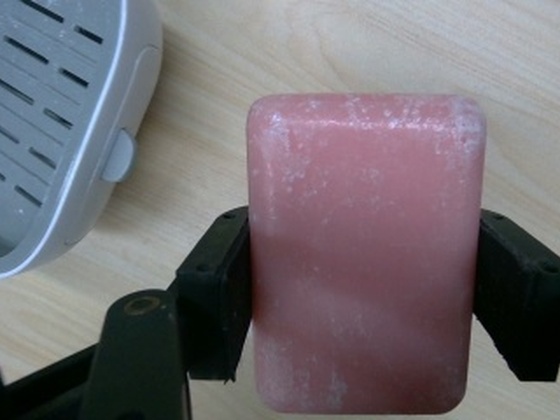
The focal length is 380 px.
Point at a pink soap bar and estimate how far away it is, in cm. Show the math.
Position in the image: (364, 161)
Endpoints: (252, 253), (475, 253)
Span in pixels = 475 - 252 = 223 px
Real span: about 4.9 cm
Depth = focal length * real span / span in pixels = 380 * 4.9 / 223 = 8.3 cm
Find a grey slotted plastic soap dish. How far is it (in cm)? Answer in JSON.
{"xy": [58, 56], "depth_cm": 13.9}
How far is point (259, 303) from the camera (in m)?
0.087
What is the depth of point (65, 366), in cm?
6.2
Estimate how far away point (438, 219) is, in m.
0.080
